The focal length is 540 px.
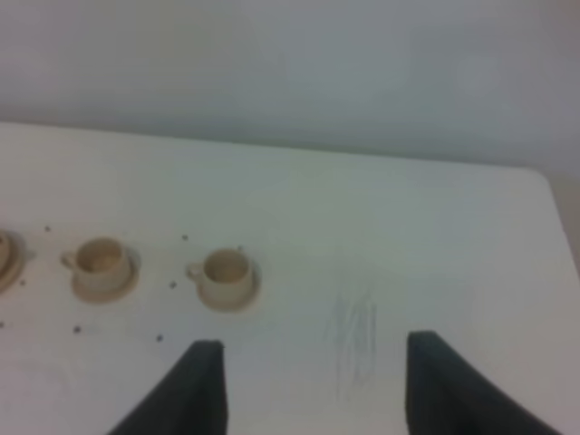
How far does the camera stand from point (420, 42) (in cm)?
69.3

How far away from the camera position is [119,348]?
1.905 feet

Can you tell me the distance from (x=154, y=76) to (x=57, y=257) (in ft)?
0.951

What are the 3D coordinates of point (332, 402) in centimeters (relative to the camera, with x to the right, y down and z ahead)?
(4.3, 17.8, 54.0)

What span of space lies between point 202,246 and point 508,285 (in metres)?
0.369

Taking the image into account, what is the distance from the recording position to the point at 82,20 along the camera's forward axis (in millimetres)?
724

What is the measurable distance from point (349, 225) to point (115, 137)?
0.386 metres

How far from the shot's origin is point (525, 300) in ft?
2.061

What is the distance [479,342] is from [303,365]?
192 millimetres

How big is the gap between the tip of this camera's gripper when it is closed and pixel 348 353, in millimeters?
474

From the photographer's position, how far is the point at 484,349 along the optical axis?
583 mm

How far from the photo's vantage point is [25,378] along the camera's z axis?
55.7cm

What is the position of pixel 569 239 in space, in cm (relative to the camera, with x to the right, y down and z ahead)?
(37.4, 2.4, 73.3)

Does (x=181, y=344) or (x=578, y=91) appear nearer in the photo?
(x=181, y=344)

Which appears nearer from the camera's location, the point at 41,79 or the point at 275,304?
the point at 275,304

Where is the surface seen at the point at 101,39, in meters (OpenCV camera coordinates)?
(-0.251, -0.245, 0.743)

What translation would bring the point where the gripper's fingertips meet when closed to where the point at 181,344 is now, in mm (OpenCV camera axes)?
(-118, 101, 464)

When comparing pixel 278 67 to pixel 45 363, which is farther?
pixel 278 67

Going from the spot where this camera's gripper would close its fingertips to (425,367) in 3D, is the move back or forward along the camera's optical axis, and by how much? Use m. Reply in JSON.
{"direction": "back", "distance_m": 0.022}

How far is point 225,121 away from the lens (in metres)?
0.835

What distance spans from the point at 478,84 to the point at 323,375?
43.8 centimetres

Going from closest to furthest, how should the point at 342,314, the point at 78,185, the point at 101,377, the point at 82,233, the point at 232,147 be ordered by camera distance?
the point at 101,377 < the point at 342,314 < the point at 82,233 < the point at 78,185 < the point at 232,147

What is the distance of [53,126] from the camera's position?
2.880ft

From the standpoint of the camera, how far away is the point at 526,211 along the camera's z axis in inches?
28.71

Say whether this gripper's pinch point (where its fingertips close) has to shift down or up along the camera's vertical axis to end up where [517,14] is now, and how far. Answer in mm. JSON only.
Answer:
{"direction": "up", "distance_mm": 275}

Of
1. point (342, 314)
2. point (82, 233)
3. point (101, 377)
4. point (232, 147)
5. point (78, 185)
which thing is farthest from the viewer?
point (232, 147)

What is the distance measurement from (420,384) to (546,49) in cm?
69.5
